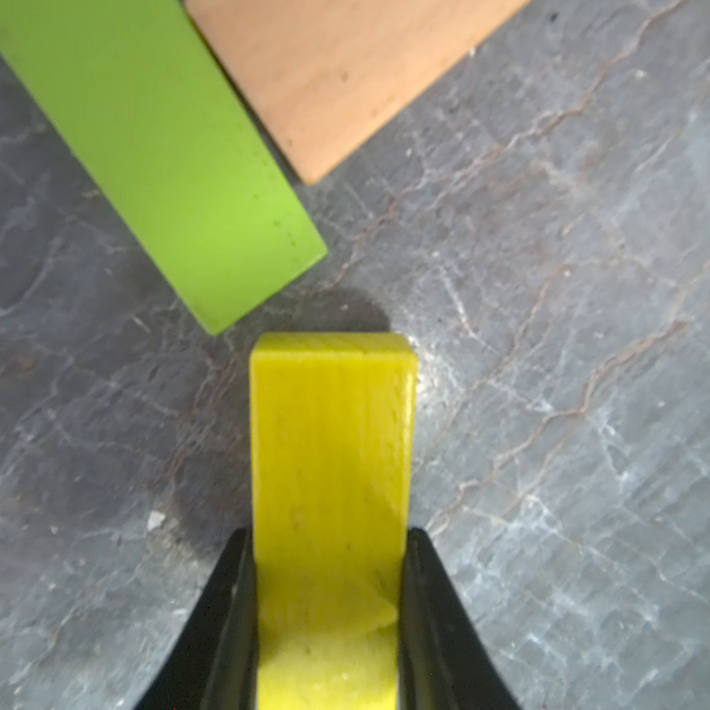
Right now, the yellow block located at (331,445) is 3.4 centimeters from the gripper tips.
